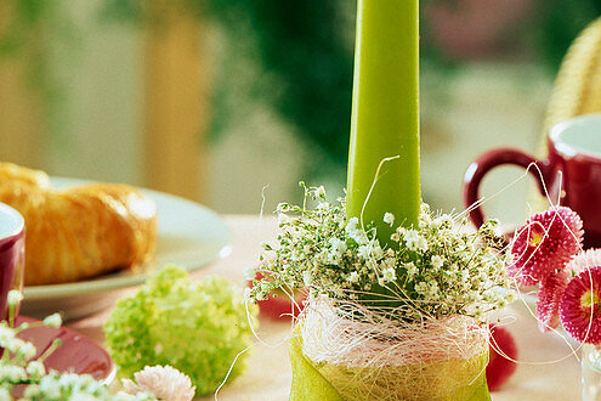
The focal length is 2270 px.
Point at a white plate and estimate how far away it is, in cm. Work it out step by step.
Position in the image: (173, 244)
Edge pixels: (23, 311), (220, 218)
Apparent size = sqrt((220 - 23)^2 + (311 - 218)^2) = 218 px
Physical size: about 10.7 cm
Depth = focal length * physical size / apparent size = 2270 * 10.7 / 218 = 111.4 cm
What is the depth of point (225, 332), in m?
0.97
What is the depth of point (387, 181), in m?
0.79
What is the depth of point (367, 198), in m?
0.79
